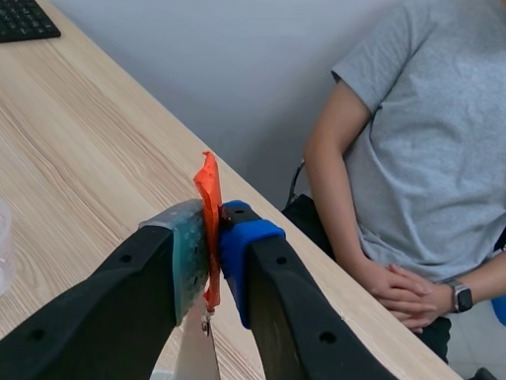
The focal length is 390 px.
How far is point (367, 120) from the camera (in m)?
0.802
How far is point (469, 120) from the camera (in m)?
0.691
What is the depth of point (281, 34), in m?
0.848
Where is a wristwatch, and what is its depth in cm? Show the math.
Location: (462, 295)
Edges: (456, 279), (465, 311)
Size in the image = sqrt((465 - 456)**2 + (311 - 279)**2) = 33 px
True size ~ 6.1 cm
Depth = focal length * true size / size in the image = 390 * 6.1 / 33 = 72.1 cm
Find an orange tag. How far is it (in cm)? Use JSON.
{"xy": [212, 201], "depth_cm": 12.1}
